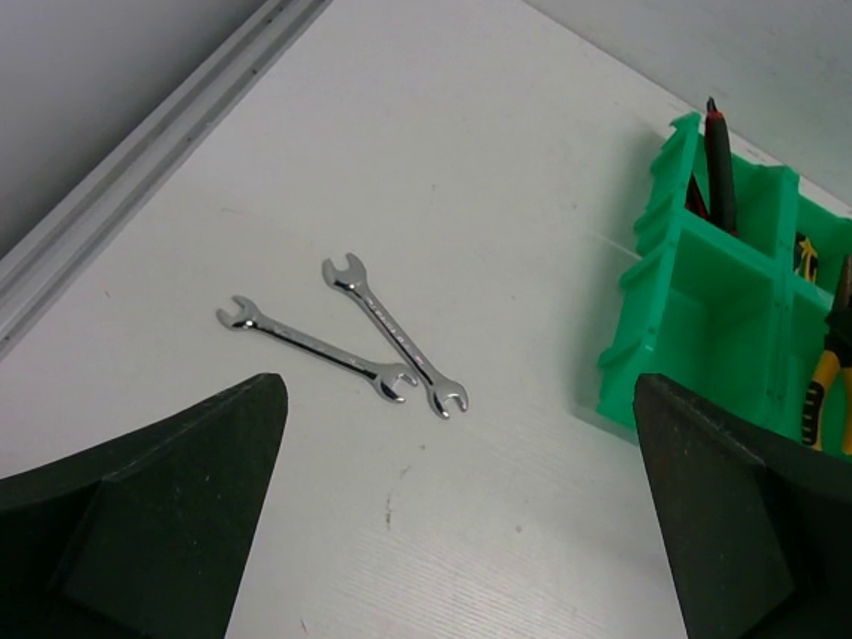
What advance is still needed to bring the fingertips level with the pliers @ (837, 357) (m)?
=> 0.186 m
The silver wrench @ (349, 279) sits on which side of the fingers, left or right?
=> left
Is the pliers @ (837, 357) leftwards compared to the claw? (yes/no)
=> no
